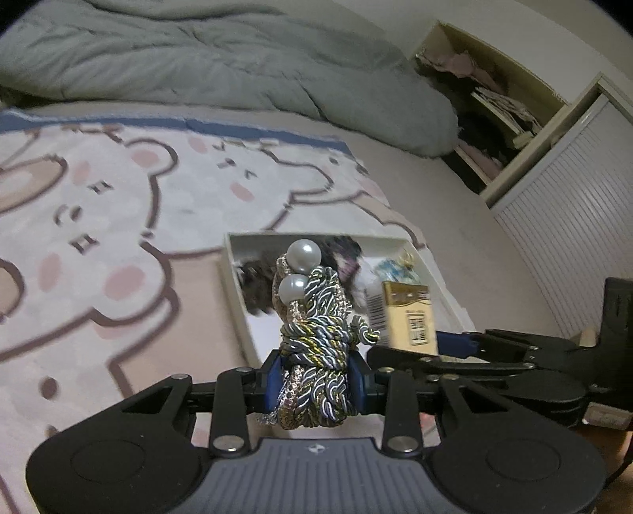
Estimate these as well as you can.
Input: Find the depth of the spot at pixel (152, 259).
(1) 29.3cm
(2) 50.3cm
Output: 1
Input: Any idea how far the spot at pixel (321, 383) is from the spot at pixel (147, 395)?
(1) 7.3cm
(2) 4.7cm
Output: 1
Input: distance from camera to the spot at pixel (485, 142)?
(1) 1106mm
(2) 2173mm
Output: 1
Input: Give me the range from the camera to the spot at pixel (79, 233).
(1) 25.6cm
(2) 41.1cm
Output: 1
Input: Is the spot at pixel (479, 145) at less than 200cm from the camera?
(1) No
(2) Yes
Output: 2
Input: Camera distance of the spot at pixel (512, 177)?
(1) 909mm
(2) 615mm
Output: 1
